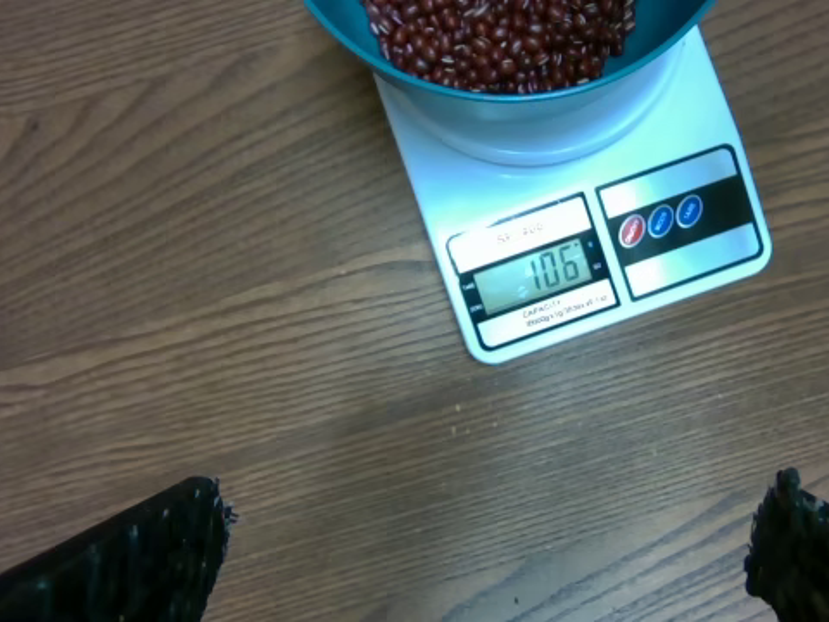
Q: Suppose two copies of the display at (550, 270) slid sideways at the same speed in opposite directions. Which way, right or left, is the one that exits the photo first going?
A: Right.
Q: If we cropped this photo down to only its left half, would the display still be in it?
A: No.
